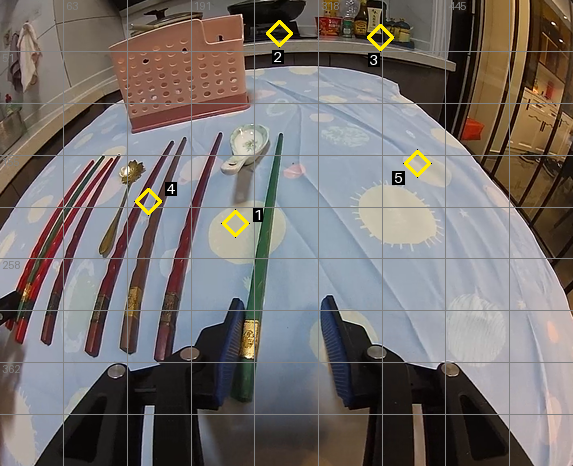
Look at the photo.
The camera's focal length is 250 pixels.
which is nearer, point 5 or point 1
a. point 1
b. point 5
a. point 1
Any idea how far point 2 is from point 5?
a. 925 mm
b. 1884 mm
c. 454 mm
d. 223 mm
a. 925 mm
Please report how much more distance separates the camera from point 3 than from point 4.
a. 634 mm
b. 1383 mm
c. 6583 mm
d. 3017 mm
a. 634 mm
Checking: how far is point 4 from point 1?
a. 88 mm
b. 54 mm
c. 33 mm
a. 88 mm
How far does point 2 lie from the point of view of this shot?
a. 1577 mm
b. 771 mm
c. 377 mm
b. 771 mm
